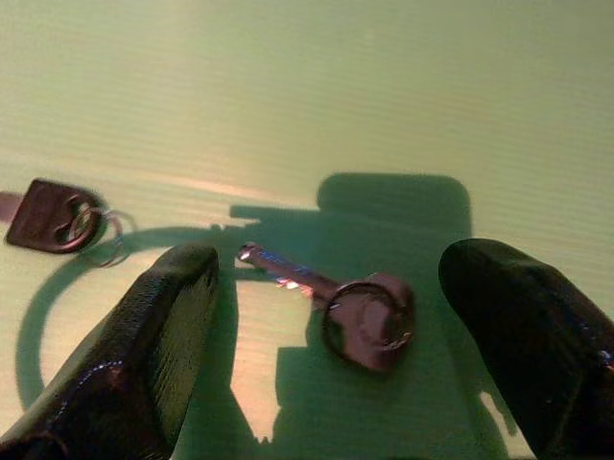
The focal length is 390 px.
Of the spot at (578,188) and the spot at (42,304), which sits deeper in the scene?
the spot at (578,188)

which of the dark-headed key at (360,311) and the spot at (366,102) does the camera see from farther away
the spot at (366,102)

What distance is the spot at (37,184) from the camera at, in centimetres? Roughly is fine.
roughly 11 centimetres

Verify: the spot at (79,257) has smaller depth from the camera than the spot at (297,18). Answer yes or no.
yes

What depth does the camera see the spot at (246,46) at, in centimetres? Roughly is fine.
roughly 13 centimetres

